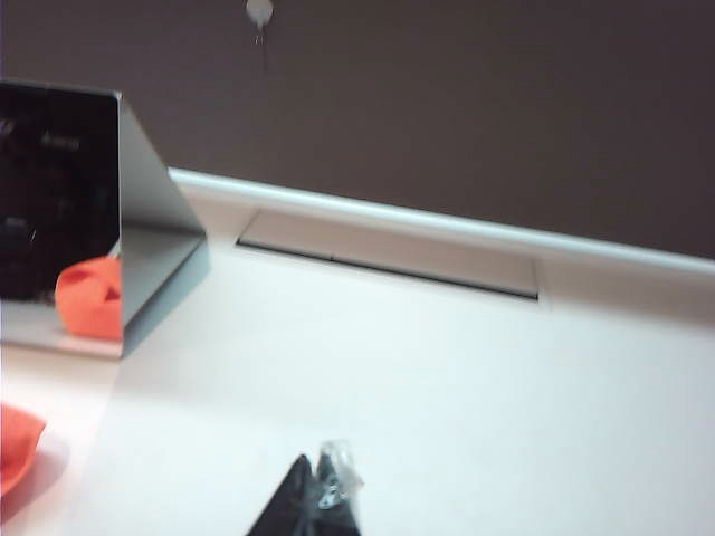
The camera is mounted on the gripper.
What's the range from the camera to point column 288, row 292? Somewhere near 56.3 cm.
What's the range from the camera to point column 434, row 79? Somewhere near 59.2 cm.
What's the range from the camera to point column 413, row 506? Somewhere near 37.5 cm.
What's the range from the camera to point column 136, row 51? Somewhere near 63.7 cm.
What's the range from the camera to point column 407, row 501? Somewhere near 37.7 cm.
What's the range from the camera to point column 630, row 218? Somewhere near 65.1 cm.
